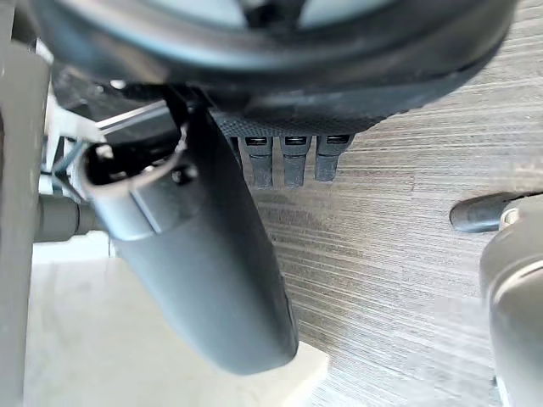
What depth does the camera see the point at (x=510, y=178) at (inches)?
It's about 19 in away.
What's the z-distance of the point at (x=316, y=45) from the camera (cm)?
The point at (x=316, y=45) sits about 4 cm away.
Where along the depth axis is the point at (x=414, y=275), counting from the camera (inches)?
I'd say 22 in.
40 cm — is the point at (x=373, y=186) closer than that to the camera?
no
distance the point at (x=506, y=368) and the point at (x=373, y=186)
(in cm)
That's roughly 54 cm.
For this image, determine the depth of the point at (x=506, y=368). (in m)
It's 0.11 m away.
